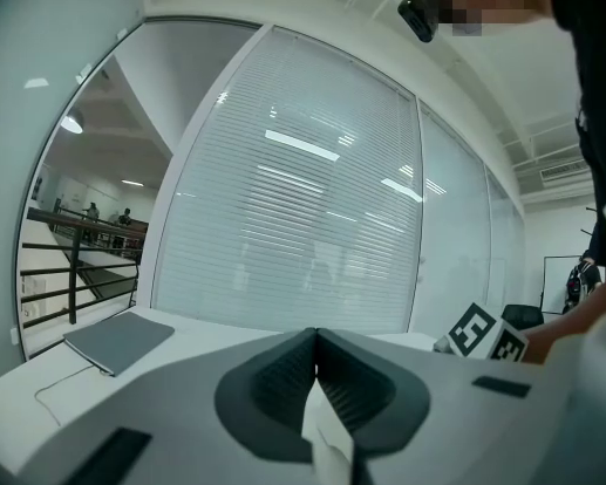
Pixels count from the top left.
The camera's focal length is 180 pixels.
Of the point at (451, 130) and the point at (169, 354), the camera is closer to the point at (169, 354).
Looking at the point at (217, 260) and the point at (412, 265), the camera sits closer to the point at (217, 260).
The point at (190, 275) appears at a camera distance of 0.51 m.
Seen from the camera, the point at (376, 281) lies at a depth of 0.68 m.
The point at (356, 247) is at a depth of 0.67 m.
